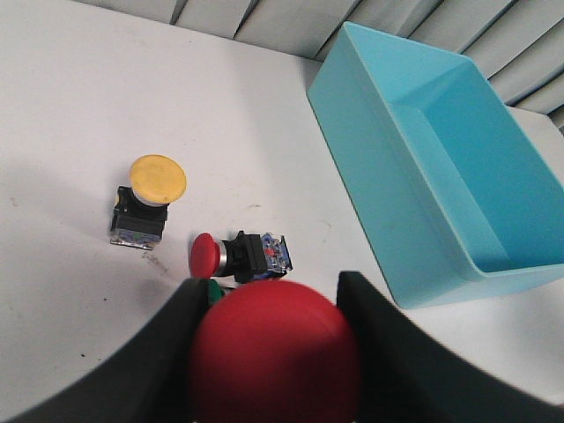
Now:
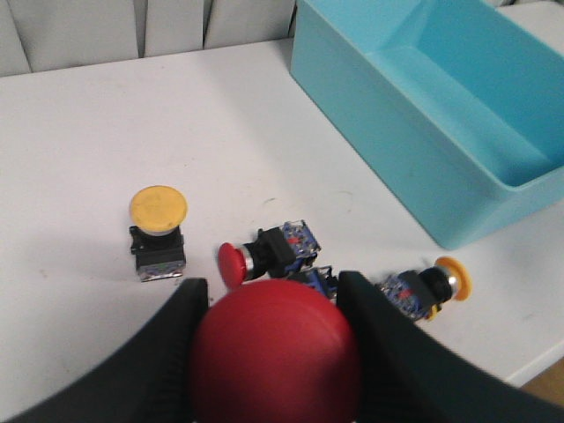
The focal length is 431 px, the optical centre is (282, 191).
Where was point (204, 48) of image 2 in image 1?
[234, 38]
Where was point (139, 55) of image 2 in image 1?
[171, 22]
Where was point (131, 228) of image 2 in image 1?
[121, 188]
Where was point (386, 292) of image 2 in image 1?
hidden
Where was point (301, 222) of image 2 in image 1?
[281, 237]
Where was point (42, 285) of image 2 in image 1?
[8, 213]
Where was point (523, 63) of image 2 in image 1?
[514, 162]
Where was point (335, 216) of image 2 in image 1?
[310, 242]
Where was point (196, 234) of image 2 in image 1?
[176, 214]
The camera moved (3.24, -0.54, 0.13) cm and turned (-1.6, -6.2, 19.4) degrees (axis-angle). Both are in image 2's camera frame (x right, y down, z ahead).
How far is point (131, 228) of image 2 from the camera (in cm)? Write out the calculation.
Match in image 1: (121, 188)
Lens distortion: small
Corrected for the turn = (121, 188) rotated by (1.6, 6.2, -19.4) degrees = (177, 221)
Shift in x = 177 - 131 = 46 px
Pixels from centre = 177 - 282 = -105 px
Depth = (focal length · move right - pixels from centre · move ahead) / shift = (431 · 3.24 - (-105) · 0.13) / 46 = (1396.44 - (-13.65)) / 46 = 1410.09 / 46 = 30.7 cm
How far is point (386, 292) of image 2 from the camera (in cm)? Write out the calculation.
Match in image 1: hidden, so can't triangulate
Depth ≈ 33.0 cm
